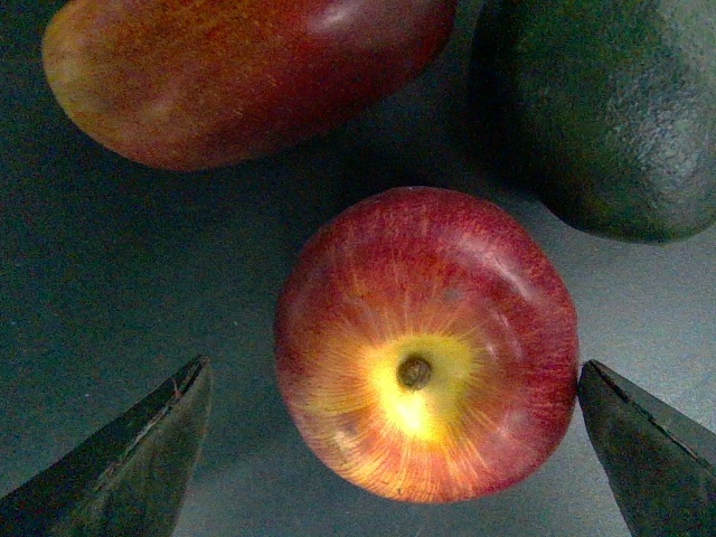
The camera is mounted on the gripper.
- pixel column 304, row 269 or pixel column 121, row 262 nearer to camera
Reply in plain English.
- Comparing pixel column 304, row 269 and pixel column 121, row 262, the smaller distance from the camera belongs to pixel column 304, row 269.
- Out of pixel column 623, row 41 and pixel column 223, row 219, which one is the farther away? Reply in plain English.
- When pixel column 623, row 41 and pixel column 223, row 219 are compared by camera distance, the farther is pixel column 223, row 219.
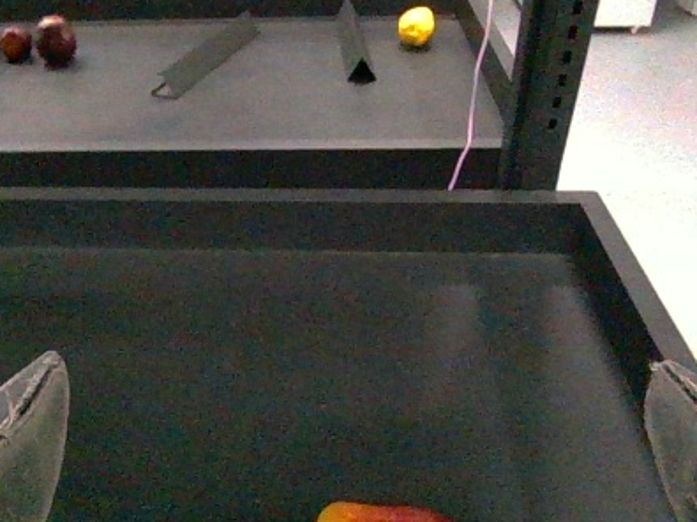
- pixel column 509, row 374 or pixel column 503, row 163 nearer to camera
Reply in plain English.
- Comparing pixel column 509, row 374 and pixel column 503, row 163, the smaller distance from the camera belongs to pixel column 509, row 374.
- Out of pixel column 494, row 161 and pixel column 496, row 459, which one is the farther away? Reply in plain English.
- When pixel column 494, row 161 and pixel column 496, row 459 are compared by camera distance, the farther is pixel column 494, row 161.
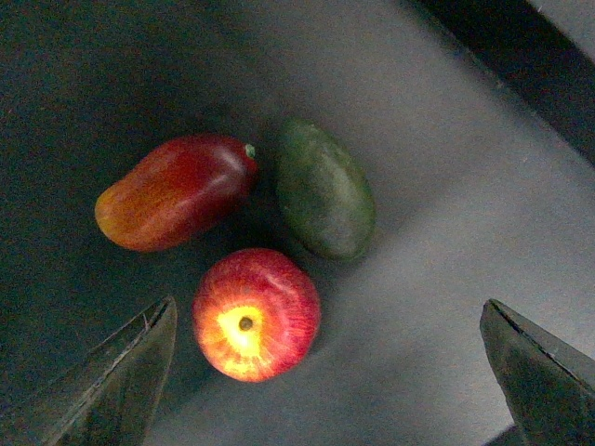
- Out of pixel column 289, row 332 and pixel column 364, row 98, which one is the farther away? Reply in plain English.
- When pixel column 289, row 332 and pixel column 364, row 98 are compared by camera distance, the farther is pixel column 364, row 98.
